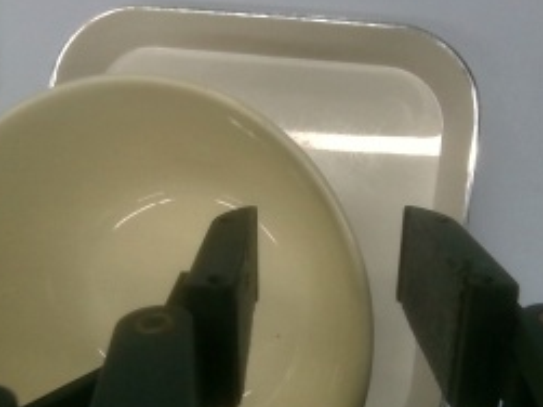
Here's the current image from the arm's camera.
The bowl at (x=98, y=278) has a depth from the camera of 16 centimetres.
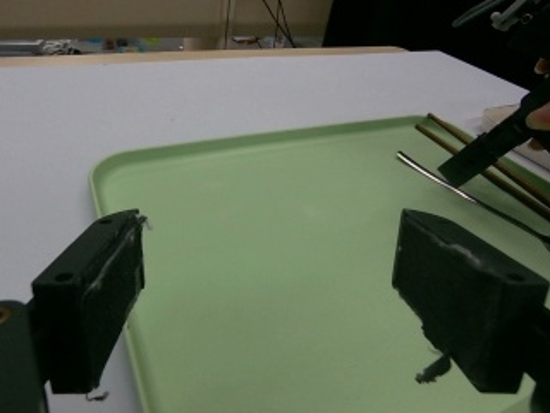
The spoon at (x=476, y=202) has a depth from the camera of 33 centimetres.
